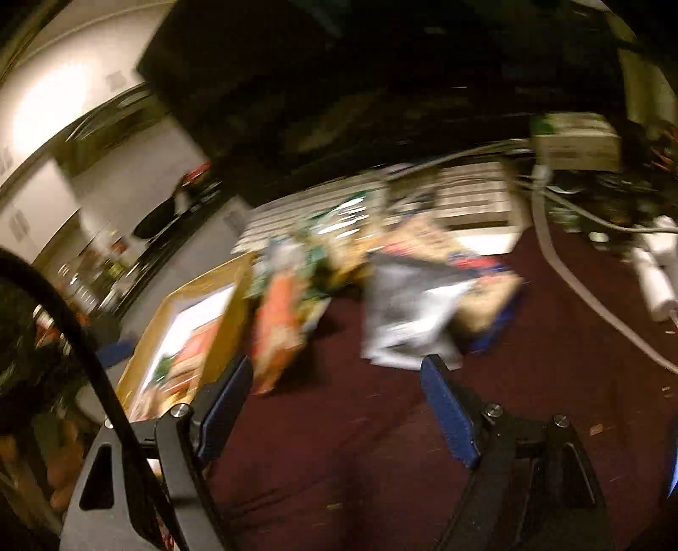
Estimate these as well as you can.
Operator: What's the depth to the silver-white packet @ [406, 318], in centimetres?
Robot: Depth: 14.6 cm.
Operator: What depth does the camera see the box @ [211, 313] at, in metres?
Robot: Depth: 0.350 m.
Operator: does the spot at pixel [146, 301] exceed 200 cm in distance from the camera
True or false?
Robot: False.
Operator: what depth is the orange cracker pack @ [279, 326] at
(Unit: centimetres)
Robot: Estimated at 19.3 cm.
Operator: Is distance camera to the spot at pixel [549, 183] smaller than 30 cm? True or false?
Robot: True.
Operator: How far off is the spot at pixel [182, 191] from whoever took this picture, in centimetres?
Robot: The camera is 123.7 cm from the spot at pixel [182, 191].
